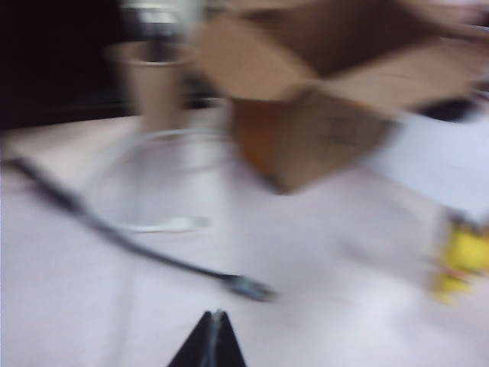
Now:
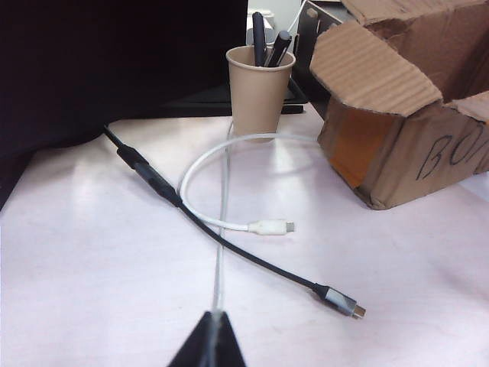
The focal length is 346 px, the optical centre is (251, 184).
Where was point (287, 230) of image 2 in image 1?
[200, 225]
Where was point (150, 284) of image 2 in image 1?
[50, 302]
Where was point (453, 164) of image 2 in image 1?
[350, 144]
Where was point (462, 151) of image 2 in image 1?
[356, 132]
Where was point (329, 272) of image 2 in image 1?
[241, 261]
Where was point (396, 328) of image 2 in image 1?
[304, 304]
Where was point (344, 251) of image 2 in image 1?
[256, 239]
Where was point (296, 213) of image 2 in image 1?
[209, 207]
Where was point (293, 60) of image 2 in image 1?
[195, 51]
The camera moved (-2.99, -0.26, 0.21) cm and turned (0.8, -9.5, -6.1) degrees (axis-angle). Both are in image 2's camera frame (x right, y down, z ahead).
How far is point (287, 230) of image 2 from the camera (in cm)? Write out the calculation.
Match in image 1: (200, 225)
Lens distortion: small
Corrected for the turn = (200, 225) rotated by (-0.8, 9.5, 6.1) degrees = (253, 227)
Disparity in x = 253 - 287 = -34 px
Pixels from centre = 253 - 251 = 2 px
Depth = (focal length * move right - pixels from centre * move ahead) / disparity = (346 * (-2.99) - 2 * 0.21) / (-34) = (-1034.54 - 0.42) / (-34) = -1034.96 / (-34) = 30.4 cm
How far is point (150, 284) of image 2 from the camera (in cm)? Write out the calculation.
Match in image 1: (50, 302)
Lens distortion: small
Corrected for the turn = (50, 302) rotated by (-0.8, 9.5, 6.1) degrees = (109, 280)
Disparity in x = 109 - 150 = -41 px
Pixels from centre = 109 - 251 = -142 px
Depth = (focal length * move right - pixels from centre * move ahead) / disparity = (346 * (-2.99) - (-142) * 0.21) / (-41) = (-1034.54 - (-29.82)) / (-41) = -1004.72 / (-41) = 24.5 cm
